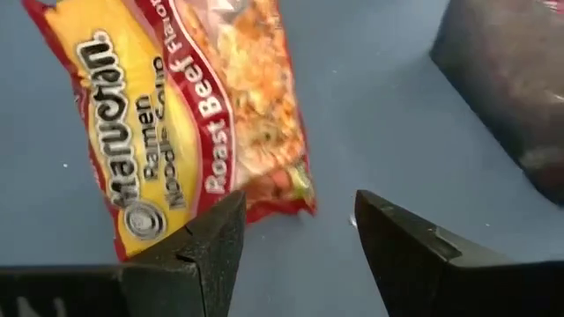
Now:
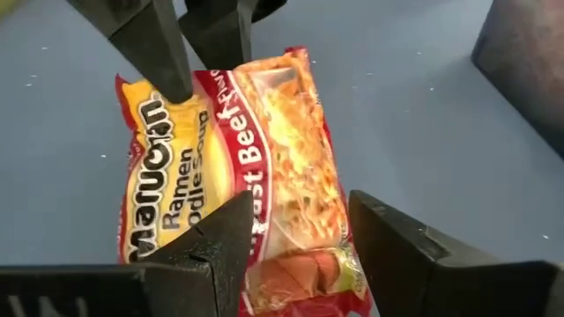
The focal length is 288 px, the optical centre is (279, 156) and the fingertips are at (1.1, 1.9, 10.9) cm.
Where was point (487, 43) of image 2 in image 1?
[444, 41]
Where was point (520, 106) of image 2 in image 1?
[475, 105]
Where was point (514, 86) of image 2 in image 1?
[469, 85]
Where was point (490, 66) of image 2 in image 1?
[447, 64]
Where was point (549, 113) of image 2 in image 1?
[499, 112]
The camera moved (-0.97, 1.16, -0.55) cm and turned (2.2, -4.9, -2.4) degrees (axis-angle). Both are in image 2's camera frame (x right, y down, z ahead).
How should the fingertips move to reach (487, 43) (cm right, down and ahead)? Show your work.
Match in image 1: (444, 41)
Lens distortion: small
Corrected for the turn = (444, 41) rotated by (-2.2, 4.9, 2.4) degrees = (480, 55)
Parallax in y = 55 - 43 = 12 px
Pixels from centre = 55 - 156 = -101 px
Depth = (focal length * move down - pixels from centre * move ahead) / parallax = (288 * 1.16 - (-101) * (-0.55)) / 12 = (334.08 - 55.55) / 12 = 278.53 / 12 = 23.2 cm
Right of the camera ≈ 17.0 cm
Down from the camera ≈ -9.2 cm
From the fingertips = (right, down, depth) - fingertips = (17.0, -9.2, 23.2) - (1.1, 1.9, 10.9) = (15.9, -11.1, 12.3) cm
Would the fingertips close on that exact spot? no
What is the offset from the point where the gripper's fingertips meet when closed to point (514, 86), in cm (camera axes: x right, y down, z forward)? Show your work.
Match in image 1: (469, 85)
Lens distortion: small
Corrected for the turn = (469, 85) rotated by (-2.2, 4.9, 2.4) degrees = (508, 101)
Parallax in y = 101 - 86 = 15 px
Pixels from centre = 101 - 156 = -55 px
Depth = (focal length * move down - pixels from centre * move ahead) / parallax = (288 * 1.16 - (-55) * (-0.55)) / 15 = (334.08 - 30.25) / 15 = 303.83 / 15 = 20.3 cm
Right of the camera ≈ 16.8 cm
Down from the camera ≈ -5.0 cm
From the fingertips = (right, down, depth) - fingertips = (16.8, -5.0, 20.3) - (1.1, 1.9, 10.9) = (15.7, -6.9, 9.4) cm
Would the fingertips close on that exact spot? no
